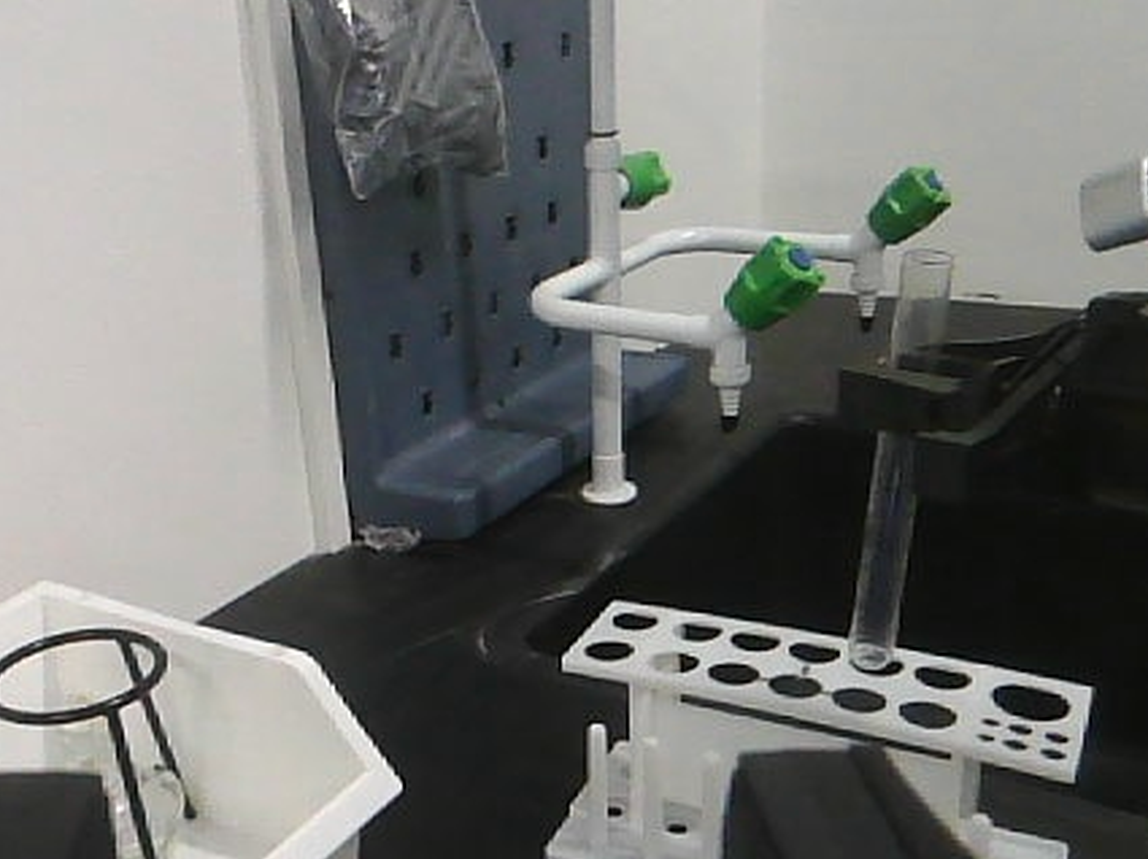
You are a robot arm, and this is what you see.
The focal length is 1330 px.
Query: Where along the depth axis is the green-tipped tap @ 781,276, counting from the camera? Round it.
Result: ~79 cm
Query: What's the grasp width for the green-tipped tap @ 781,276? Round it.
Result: ~6 cm
